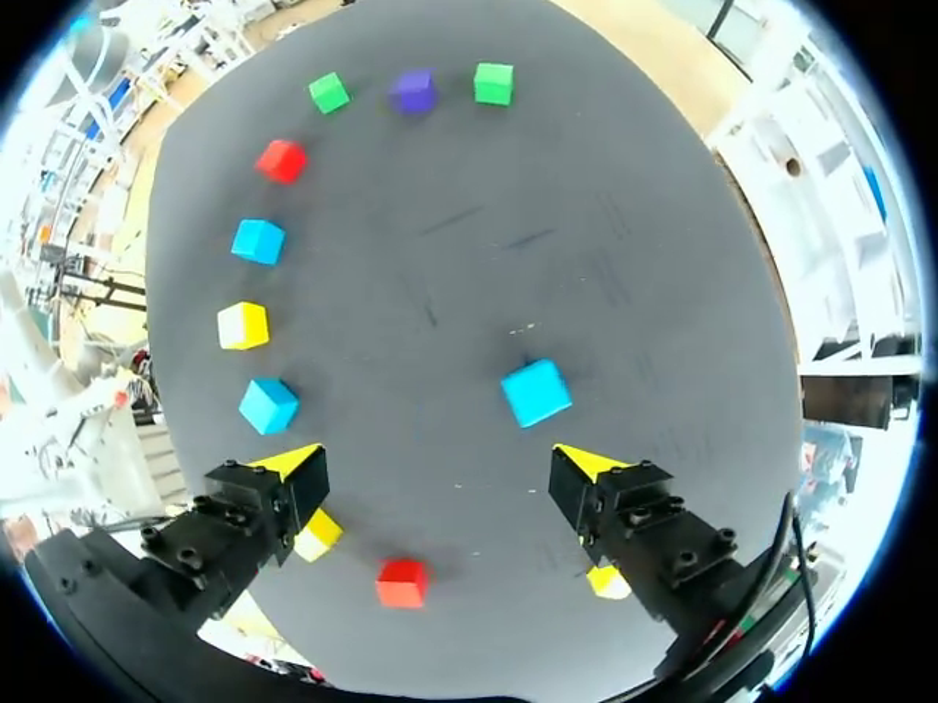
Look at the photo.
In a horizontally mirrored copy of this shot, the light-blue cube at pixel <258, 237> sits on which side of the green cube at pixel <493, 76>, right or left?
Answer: Right
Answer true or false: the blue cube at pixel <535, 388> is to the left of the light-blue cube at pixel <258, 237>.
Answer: False
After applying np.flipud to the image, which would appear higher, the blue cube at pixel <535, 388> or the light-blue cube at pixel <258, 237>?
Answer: The blue cube
